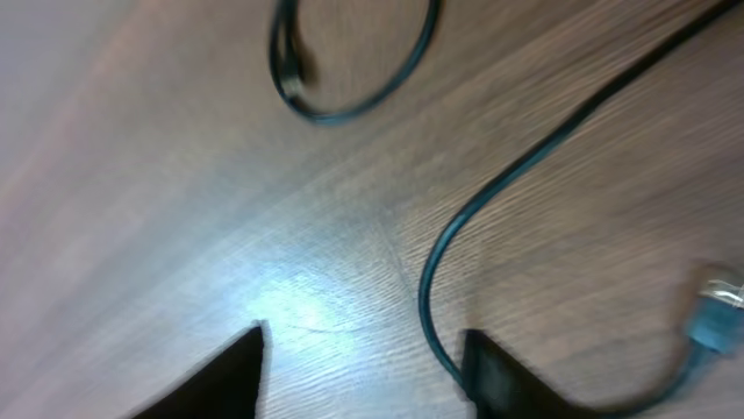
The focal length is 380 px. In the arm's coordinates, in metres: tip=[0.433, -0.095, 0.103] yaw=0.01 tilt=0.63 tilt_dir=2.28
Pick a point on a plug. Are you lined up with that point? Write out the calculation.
Plug: pixel (714, 329)
Spot straight below the gripper: (462, 282)
Gap right in the image ≈ 0.103 m
Gap up in the image ≈ -0.012 m
Image right, in the arm's axes = (cos(yaw), sin(yaw)) = (cos(0.01), sin(0.01)) = (1.000, 0.010)
Image up, in the arm's axes = (-sin(yaw), cos(yaw)) = (-0.010, 1.000)
Move = gap right × image right + gap up × image up = 0.103 × (1.000, 0.010) + (-0.012) × (-0.010, 1.000) = (0.103, -0.011) m
Target = tip + move = (0.433, -0.095) + (0.103, -0.011) = (0.536, -0.106) m
Length of the move = √(0.103² + (-0.011)²) = 0.104 m
Lined up (within 0.02 m)? 0.104 ≥ 0.02, so no
